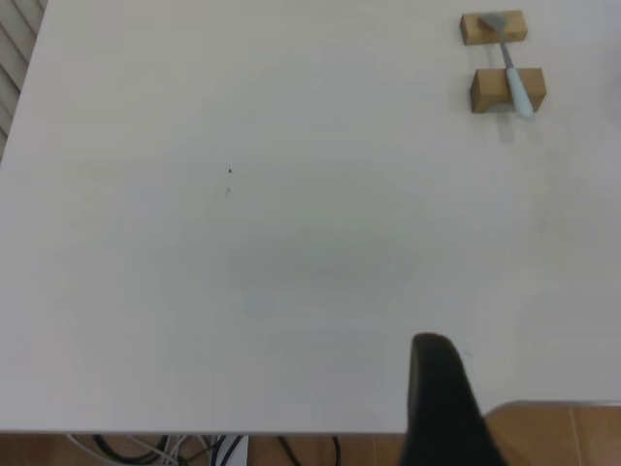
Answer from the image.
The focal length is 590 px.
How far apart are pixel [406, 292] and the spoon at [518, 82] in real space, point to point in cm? 22.1 centimeters
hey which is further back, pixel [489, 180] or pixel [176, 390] pixel [489, 180]
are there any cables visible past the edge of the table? yes, several
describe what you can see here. a mostly empty white table is seen from above, with a utensil with a pale blue handle laid across two small wooden blocks near the top right. a dark gripper part pokes in at the bottom. past the table's near edge there's a brown floor with some black and white cables.
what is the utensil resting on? two small wooden blocks
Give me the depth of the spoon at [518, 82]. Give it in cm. 53.8 centimeters
